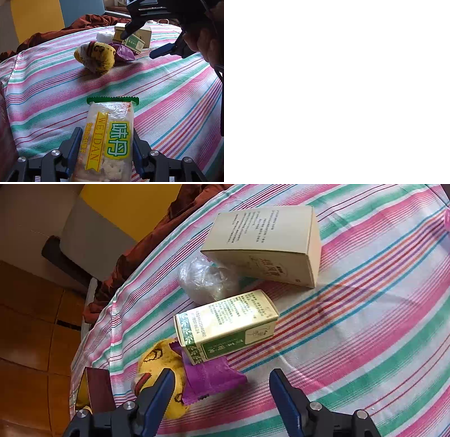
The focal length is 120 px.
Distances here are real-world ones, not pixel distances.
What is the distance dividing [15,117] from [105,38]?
0.819ft

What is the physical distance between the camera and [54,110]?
141mm

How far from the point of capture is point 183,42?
0.529 ft

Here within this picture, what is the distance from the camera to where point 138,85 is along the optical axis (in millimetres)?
178

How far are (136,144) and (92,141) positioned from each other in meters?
0.037

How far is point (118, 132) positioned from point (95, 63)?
0.115 meters

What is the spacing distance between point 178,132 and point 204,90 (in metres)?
0.124

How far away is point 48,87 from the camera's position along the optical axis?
0.173 m

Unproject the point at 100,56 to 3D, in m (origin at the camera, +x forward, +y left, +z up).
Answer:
(0.167, 0.017, 0.050)

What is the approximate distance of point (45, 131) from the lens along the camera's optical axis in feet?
0.386

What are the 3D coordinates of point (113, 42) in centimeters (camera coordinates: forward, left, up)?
(22.7, -0.3, 10.1)

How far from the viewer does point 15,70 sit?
0.222 m

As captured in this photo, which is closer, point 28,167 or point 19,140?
point 28,167

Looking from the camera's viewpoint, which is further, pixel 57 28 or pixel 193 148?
pixel 57 28

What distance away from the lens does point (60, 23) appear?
724 mm

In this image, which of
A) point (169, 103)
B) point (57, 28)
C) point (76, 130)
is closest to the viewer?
point (76, 130)

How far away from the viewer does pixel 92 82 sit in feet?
0.595

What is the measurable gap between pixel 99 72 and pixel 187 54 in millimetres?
167

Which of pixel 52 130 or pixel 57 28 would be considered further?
pixel 57 28

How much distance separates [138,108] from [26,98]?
0.178 metres

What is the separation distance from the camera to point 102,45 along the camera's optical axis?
0.170 metres

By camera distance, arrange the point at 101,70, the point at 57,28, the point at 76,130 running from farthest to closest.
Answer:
the point at 57,28 > the point at 101,70 > the point at 76,130

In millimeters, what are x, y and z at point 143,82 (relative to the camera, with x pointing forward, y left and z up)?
(183, -51, 13)
